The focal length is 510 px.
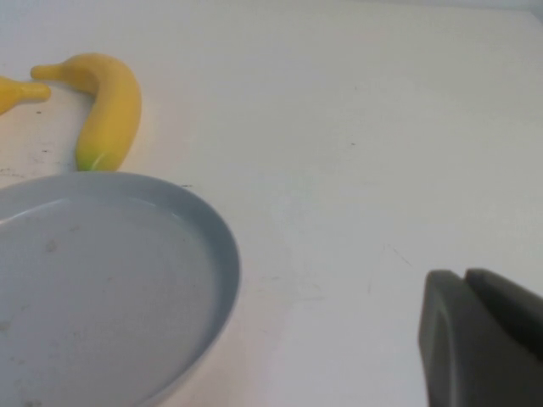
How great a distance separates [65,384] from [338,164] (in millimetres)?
268

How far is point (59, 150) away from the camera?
0.416 metres

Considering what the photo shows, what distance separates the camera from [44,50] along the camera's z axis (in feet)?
1.801

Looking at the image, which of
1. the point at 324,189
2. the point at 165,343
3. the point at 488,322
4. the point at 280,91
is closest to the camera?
the point at 488,322

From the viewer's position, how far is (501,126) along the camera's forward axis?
0.498m

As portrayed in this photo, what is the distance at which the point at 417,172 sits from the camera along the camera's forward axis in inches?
17.04

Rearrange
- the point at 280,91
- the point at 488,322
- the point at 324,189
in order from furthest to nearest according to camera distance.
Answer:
the point at 280,91, the point at 324,189, the point at 488,322

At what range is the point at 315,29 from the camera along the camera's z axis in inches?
25.53

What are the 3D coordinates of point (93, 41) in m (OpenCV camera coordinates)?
(-0.195, -0.192, 0.576)

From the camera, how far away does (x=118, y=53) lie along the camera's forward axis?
22.01 inches

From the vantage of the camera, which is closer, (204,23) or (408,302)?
(408,302)

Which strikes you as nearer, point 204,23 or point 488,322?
point 488,322

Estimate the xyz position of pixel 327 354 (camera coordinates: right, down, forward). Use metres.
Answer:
(0.033, 0.080, 0.294)

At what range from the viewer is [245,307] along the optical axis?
31.5 cm

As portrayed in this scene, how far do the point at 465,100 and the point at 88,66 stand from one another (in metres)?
0.367

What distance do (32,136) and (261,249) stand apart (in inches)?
8.74

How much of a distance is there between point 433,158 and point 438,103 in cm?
10.4

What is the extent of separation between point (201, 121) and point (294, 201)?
134mm

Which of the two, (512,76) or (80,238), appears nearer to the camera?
(80,238)

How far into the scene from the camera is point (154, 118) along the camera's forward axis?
0.468 meters

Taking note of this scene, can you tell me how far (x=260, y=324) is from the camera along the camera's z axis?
12.07 inches

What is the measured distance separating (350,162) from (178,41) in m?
0.282

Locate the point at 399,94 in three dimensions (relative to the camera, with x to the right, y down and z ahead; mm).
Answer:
(134, -124, 534)
